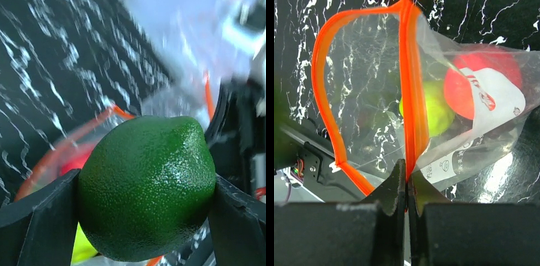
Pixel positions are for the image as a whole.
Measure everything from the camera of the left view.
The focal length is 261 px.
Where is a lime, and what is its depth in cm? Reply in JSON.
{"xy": [146, 188], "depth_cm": 10.4}
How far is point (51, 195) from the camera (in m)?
0.10
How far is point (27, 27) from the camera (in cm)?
55.0
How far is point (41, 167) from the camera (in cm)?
43.4
